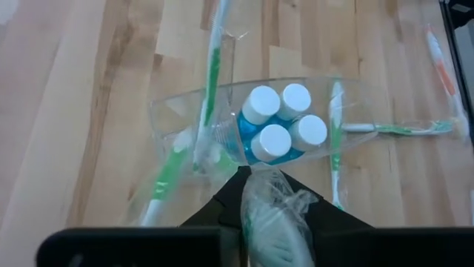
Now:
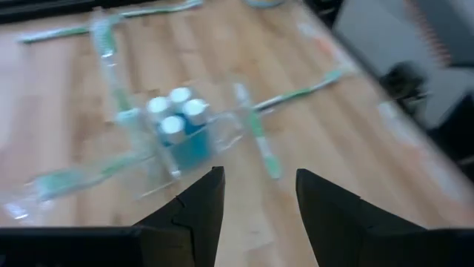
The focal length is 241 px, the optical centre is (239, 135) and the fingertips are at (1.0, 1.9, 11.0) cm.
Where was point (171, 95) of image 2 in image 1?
[285, 91]
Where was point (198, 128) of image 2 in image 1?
[297, 154]
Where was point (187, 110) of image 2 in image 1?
[302, 131]
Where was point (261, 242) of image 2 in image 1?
out of view
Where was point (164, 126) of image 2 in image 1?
[264, 143]
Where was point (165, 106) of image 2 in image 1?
[275, 111]
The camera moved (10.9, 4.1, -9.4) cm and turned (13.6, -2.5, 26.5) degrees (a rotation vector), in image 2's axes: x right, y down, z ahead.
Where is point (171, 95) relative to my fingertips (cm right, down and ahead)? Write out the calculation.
In image 1: (285, 91)
Lens distortion: small
Corrected for the turn = (285, 91) rotated by (-13.6, 2.5, -26.5) degrees = (283, 129)
Disparity in x = 283 - 171 = 112 px
Pixels from centre = 283 - 239 = 44 px
Depth = (focal length * move right - pixels from centre * move ahead) / disparity = (241 * 10.9 - 44 * (-9.4)) / 112 = (2626.9 - (-413.6)) / 112 = 3040.5 / 112 = 27.1 cm
Right of the camera = (x - centre x) * depth / focal length = (171 - 239) * 27.1 / 241 = -7.6 cm
Down from the camera = (y - centre y) * depth / focal length = (95 - 135) * 27.1 / 241 = -4.5 cm
From the fingertips = (right, down, depth) - fingertips = (-7.6, -4.5, 27.1) - (1.0, 1.9, 11.0) = (-8.6, -6.4, 16.1) cm
Between the fingers? no
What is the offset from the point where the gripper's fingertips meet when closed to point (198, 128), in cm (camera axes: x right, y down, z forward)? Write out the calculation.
In image 1: (297, 154)
Lens distortion: small
Corrected for the turn = (297, 154) rotated by (-13.6, 2.5, -26.5) degrees = (326, 180)
Disparity in x = 326 - 198 = 128 px
Pixels from centre = 326 - 239 = 87 px
Depth = (focal length * move right - pixels from centre * move ahead) / disparity = (241 * 10.9 - 87 * (-9.4)) / 128 = (2626.9 - (-817.8)) / 128 = 3444.7 / 128 = 26.9 cm
Right of the camera = (x - centre x) * depth / focal length = (198 - 239) * 26.9 / 241 = -4.6 cm
Down from the camera = (y - centre y) * depth / focal length = (128 - 135) * 26.9 / 241 = -0.8 cm
From the fingertips = (right, down, depth) - fingertips = (-4.6, -0.8, 26.9) - (1.0, 1.9, 11.0) = (-5.6, -2.7, 15.9) cm
Between the fingers? no
